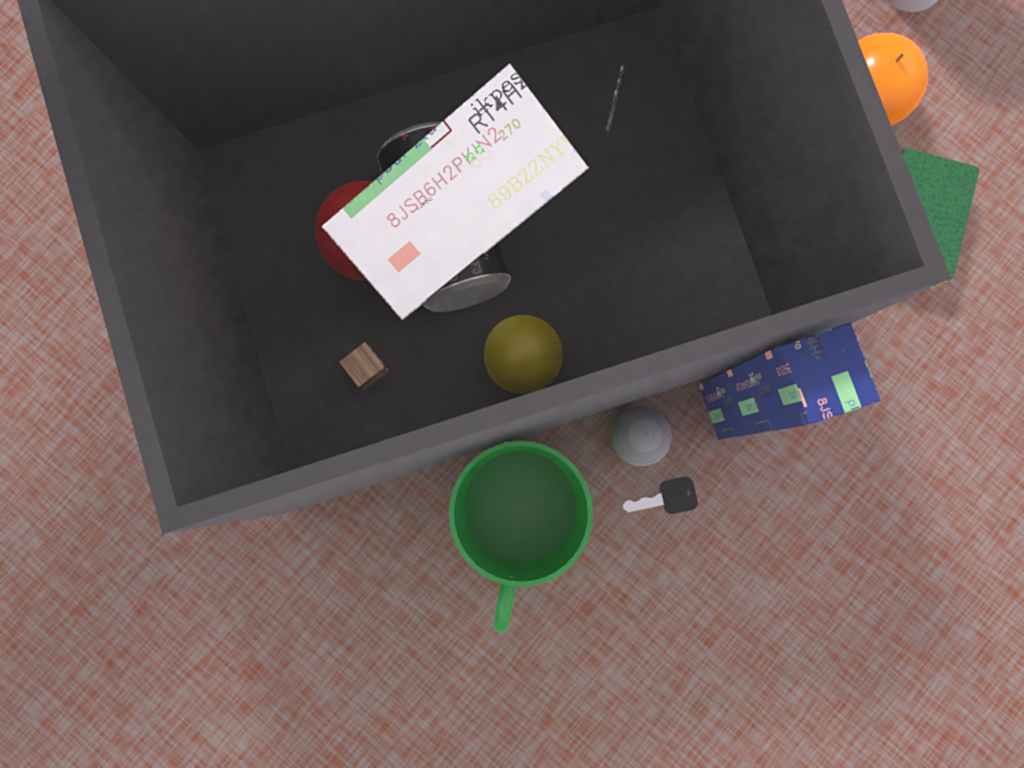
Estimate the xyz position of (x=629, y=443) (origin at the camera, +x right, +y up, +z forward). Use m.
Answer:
(0.082, -0.042, 0.569)

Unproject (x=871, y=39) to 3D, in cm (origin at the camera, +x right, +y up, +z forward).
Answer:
(26.0, 24.9, 58.6)

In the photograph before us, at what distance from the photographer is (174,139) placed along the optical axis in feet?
1.896

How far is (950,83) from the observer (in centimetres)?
63.8

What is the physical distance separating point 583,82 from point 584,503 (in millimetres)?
335

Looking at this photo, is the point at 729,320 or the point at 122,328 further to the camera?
the point at 729,320

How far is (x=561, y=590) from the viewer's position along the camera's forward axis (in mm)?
597

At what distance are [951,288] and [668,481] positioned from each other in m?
0.264

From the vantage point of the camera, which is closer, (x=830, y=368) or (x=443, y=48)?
(x=830, y=368)

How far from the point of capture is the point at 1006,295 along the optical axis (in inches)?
24.36

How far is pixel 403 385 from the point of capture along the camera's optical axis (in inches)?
24.05

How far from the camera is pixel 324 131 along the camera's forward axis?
633 mm

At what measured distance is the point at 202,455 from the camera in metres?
0.439

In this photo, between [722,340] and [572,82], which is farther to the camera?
[572,82]

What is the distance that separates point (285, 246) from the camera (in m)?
0.623

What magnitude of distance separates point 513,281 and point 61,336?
0.347 meters

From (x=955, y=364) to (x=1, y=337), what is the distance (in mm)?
725
